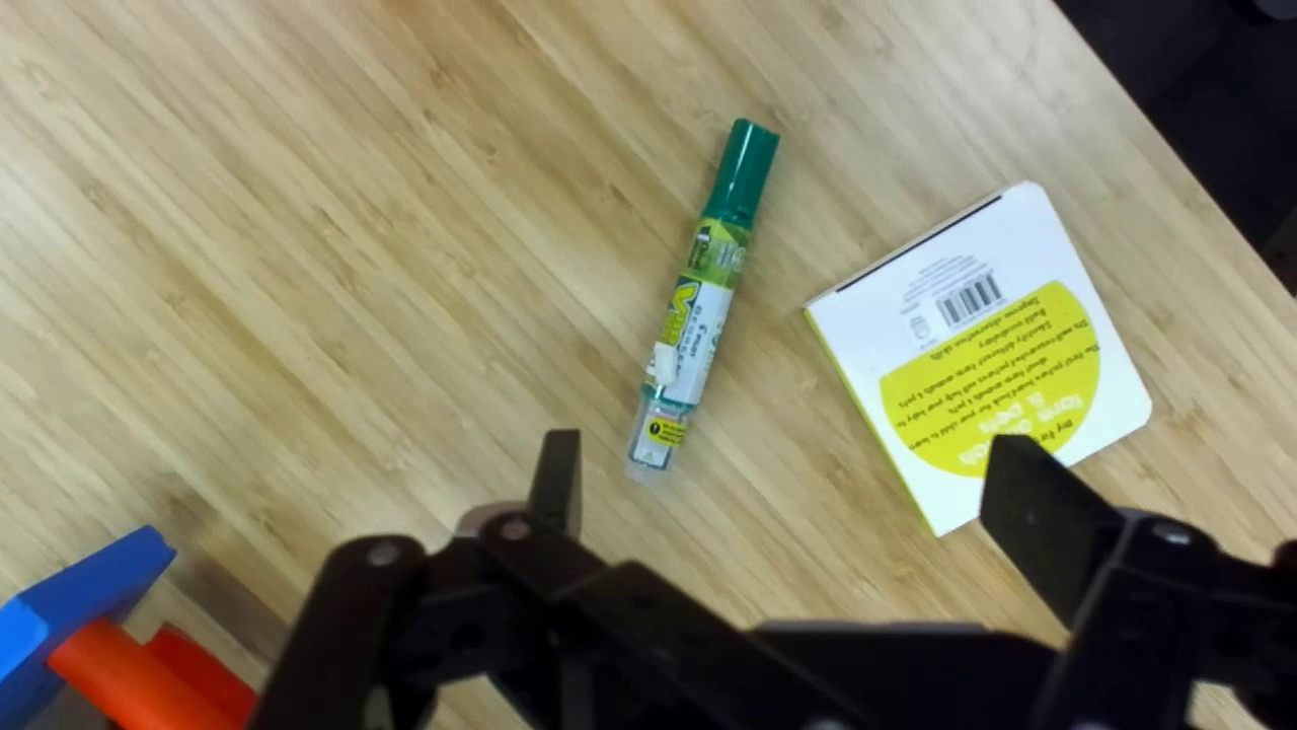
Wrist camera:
Question: Length of the marker (longest side)?
Answer: 0.127 meters

Question: How far are the white book at (973,293) and the marker at (698,304) from each other?
Answer: 0.099 meters

Question: Let's figure out how wide the marker is.
Answer: 0.020 meters

Question: What's the distance from my viewpoint to the white book?
Answer: 0.265 meters

